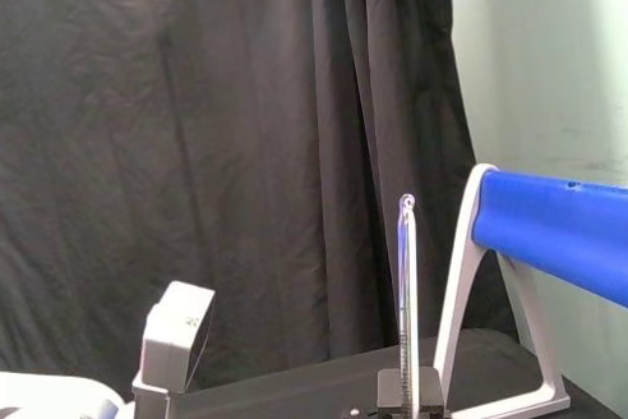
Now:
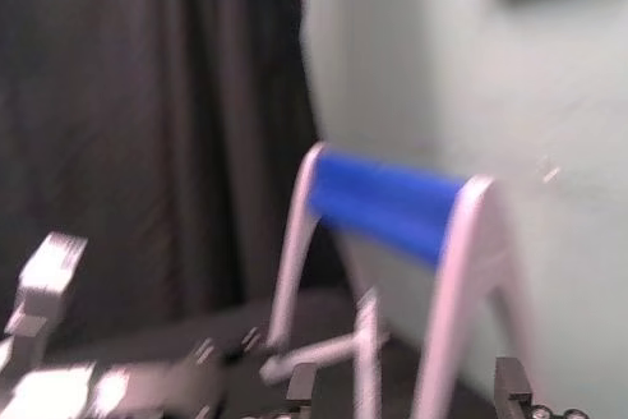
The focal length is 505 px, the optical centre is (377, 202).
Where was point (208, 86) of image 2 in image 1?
[354, 108]
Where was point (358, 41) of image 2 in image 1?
[510, 49]
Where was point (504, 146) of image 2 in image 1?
out of view
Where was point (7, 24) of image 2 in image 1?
[174, 65]
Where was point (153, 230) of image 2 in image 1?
[301, 257]
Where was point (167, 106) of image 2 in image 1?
[314, 132]
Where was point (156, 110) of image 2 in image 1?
[303, 136]
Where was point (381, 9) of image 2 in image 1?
[537, 10]
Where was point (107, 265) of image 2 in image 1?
[259, 291]
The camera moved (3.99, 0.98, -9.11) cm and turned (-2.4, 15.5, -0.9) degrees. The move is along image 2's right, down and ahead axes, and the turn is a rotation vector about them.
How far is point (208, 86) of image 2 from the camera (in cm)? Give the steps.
Same point in image 1: (354, 108)
Lens distortion: small
With the camera's turn undone = (354, 108) rotated by (2.4, -15.5, 0.9) degrees = (213, 79)
Shift in y = 79 - 86 = -7 px, too small to triangulate
Estimated depth: about 105.3 cm
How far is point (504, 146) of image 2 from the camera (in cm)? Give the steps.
Same point in image 1: out of view, so can't triangulate
Estimated depth: about 84.9 cm
